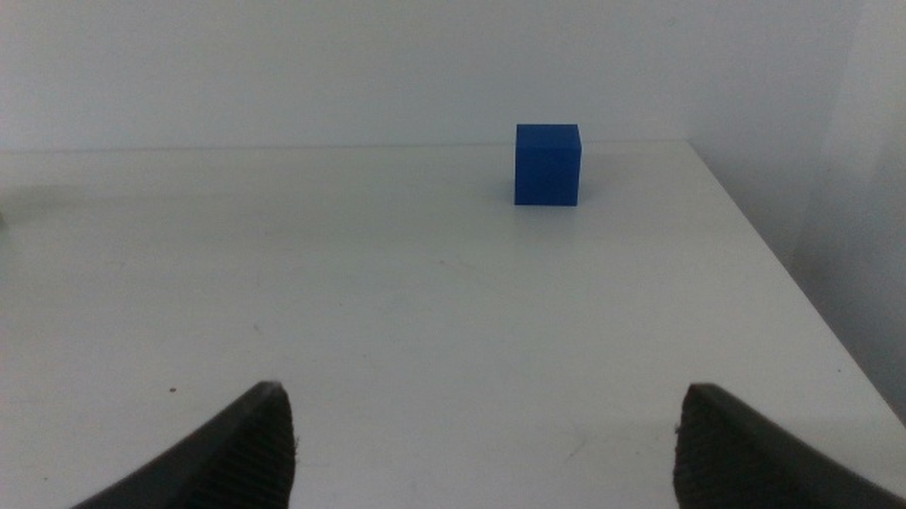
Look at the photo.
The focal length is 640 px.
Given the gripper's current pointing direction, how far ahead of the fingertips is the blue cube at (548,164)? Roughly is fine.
39 centimetres.

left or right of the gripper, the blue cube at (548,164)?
Right.

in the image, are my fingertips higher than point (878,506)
Yes.

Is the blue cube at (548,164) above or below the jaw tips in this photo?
Above.

